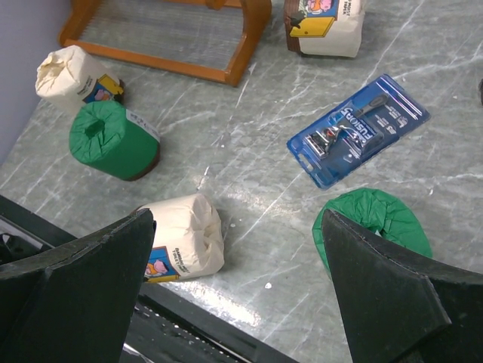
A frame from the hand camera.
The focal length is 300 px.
(1) Someone behind the camera is looking at the blue packet at pixel (374, 117). Which way should they turn their head to see the cream-wrapped roll at pixel (189, 246), left or right?
Solution: Left.
(2) Which direction, right or left, would you tug the blue packet at pixel (374, 117) to get it farther from the middle of the image?
Solution: Right.
(3) If the frame stays fixed, which way must the picture move to put the green roll at pixel (111, 140) in the centre, left or right?
Solution: Right.
(4) A hand sweeping in sideways from the right side of the frame would come level with which one first, the cream-wrapped roll at pixel (189, 246) or the green roll at pixel (111, 140)?
Solution: The cream-wrapped roll.
